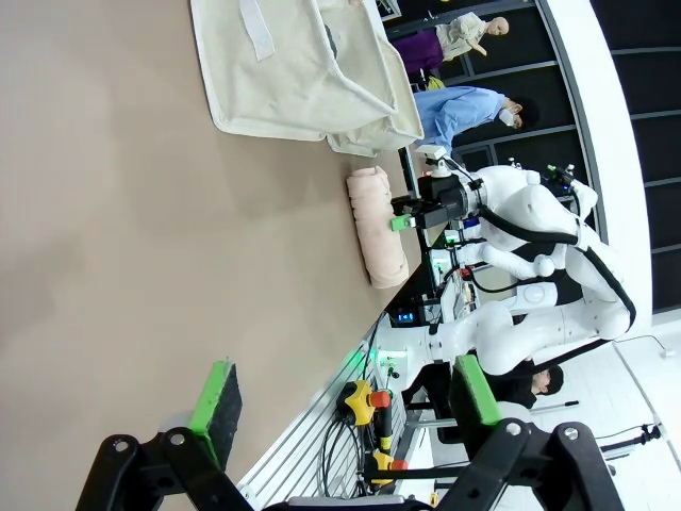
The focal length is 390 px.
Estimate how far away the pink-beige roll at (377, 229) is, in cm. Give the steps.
True size ≈ 21.5 cm
Edges: (363, 168), (391, 287)
Size in pixels = sqrt((391 - 363)^2 + (287 - 168)^2) = 122 px
Distance = focal length * true size / size in pixels = 390 * 21.5 / 122 = 68.7 cm
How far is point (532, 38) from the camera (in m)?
3.402
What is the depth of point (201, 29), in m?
0.336
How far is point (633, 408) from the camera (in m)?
2.403
